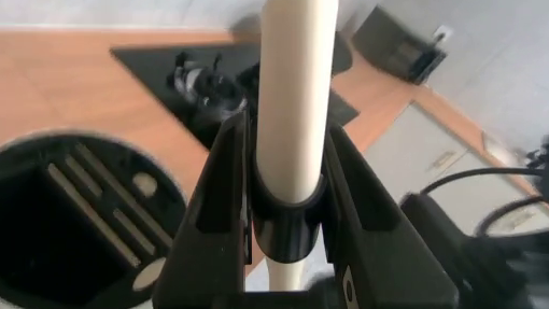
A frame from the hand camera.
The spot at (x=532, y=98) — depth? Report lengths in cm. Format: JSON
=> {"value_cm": 172.3}
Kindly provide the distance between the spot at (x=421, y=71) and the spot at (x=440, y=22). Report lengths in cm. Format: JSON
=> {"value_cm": 32.1}
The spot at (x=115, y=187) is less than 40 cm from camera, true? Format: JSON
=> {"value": true}
